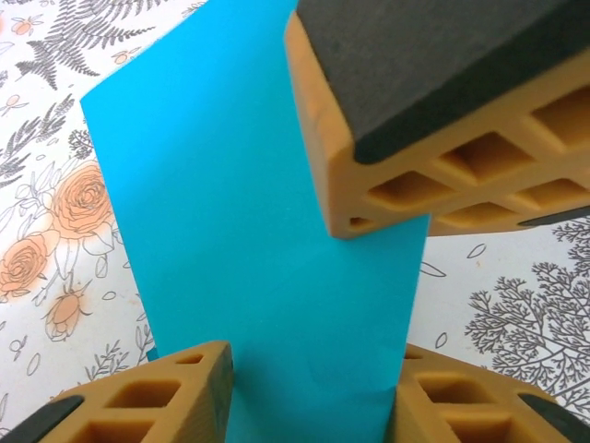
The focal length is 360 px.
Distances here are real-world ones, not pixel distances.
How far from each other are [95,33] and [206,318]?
0.218m

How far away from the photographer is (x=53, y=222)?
17.5cm

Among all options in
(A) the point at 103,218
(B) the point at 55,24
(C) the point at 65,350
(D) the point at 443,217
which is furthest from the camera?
(B) the point at 55,24

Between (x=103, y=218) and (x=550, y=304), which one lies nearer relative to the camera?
(x=550, y=304)

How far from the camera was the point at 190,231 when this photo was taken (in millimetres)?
106

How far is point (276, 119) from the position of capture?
91 mm

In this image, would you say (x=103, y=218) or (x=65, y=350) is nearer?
(x=65, y=350)

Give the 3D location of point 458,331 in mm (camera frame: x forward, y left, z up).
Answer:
(117, -54, -36)

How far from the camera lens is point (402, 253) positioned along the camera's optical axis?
70 mm

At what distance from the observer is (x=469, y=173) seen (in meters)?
0.049

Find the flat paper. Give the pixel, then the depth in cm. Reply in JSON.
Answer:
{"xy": [268, 232], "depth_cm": 9.0}

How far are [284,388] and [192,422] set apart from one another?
0.029 meters

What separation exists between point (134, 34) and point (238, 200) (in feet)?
0.596

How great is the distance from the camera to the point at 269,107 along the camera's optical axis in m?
0.093

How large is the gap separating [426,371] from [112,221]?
0.486ft

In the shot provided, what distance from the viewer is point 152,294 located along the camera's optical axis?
0.115 metres

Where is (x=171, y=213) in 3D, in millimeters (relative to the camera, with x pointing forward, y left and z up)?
(111, 37, 2)

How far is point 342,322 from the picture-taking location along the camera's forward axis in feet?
0.253
